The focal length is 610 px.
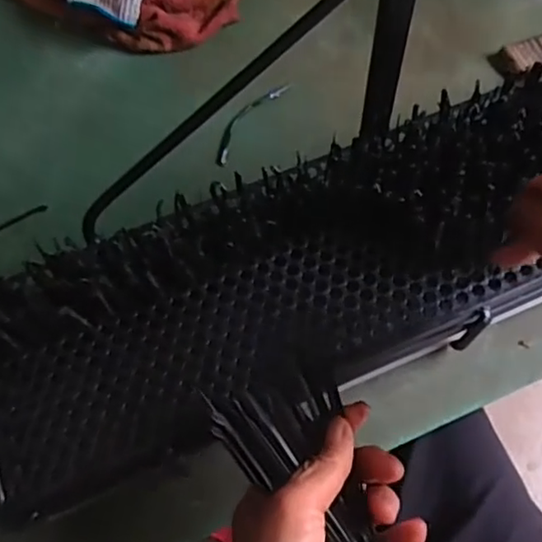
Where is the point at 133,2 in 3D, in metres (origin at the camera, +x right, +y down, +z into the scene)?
(-0.125, -0.242, 0.546)

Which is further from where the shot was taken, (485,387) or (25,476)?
(485,387)

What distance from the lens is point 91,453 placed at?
0.357 m

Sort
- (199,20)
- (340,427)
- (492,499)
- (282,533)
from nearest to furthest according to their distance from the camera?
(282,533) → (340,427) → (492,499) → (199,20)

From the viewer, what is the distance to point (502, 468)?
0.514 meters

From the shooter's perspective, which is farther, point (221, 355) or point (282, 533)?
point (221, 355)

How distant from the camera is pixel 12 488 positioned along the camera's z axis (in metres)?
0.355

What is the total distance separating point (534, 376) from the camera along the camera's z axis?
1.457ft

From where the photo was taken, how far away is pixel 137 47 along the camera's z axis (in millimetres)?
568

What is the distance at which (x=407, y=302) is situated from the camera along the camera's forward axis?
38.7 cm

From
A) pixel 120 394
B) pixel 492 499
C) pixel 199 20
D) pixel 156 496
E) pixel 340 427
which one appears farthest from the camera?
pixel 199 20

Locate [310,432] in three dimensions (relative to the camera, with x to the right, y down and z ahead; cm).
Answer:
(2.3, 9.3, 35.6)

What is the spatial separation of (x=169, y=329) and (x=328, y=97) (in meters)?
0.296

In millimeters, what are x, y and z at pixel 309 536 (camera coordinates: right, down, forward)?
(18, 121, 286)

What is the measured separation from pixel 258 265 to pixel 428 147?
0.131 metres

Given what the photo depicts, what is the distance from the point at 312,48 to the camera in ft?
1.844

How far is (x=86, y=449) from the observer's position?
0.358m

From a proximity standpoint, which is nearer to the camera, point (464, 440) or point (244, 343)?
point (244, 343)

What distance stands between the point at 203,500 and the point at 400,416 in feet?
0.507

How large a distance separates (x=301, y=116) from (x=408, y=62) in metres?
0.111

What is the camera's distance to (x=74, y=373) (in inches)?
14.93

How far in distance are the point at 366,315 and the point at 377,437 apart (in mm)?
100

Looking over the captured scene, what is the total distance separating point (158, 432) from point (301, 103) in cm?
33.6
